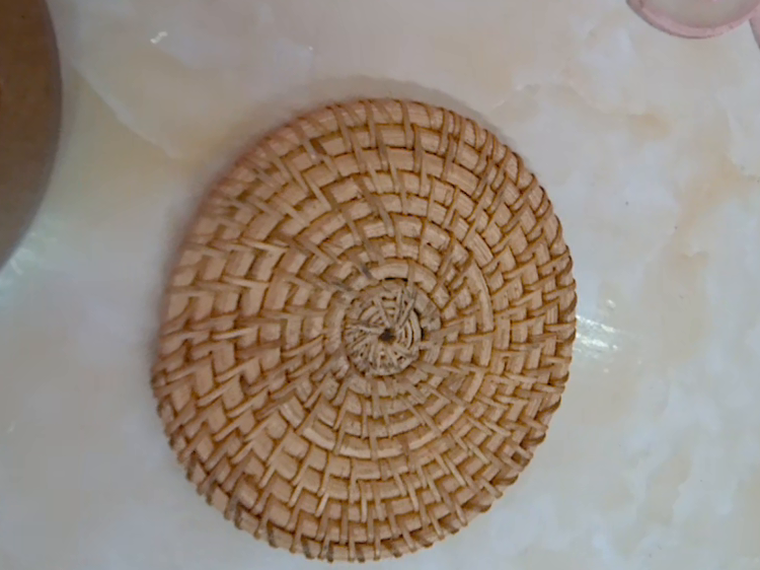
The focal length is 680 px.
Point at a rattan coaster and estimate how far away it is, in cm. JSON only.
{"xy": [369, 310], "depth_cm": 16.5}
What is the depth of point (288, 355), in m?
0.158
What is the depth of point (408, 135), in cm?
16.5
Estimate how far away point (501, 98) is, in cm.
18.0
